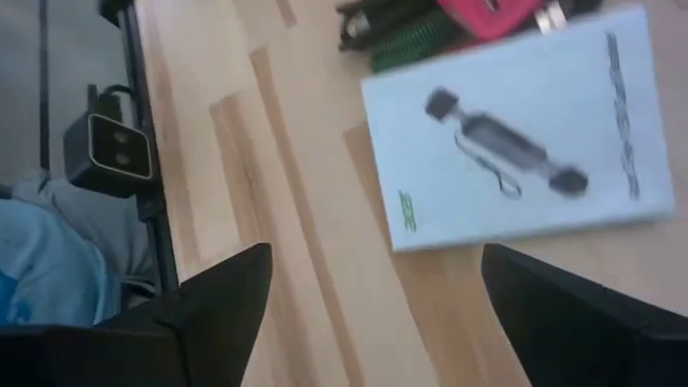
sensor-to-point [215, 292] distance: 71 millimeters.
point [654, 74] or point [278, 47] in front: Point [654, 74].
camera-to-point [619, 238] distance: 154 millimeters.
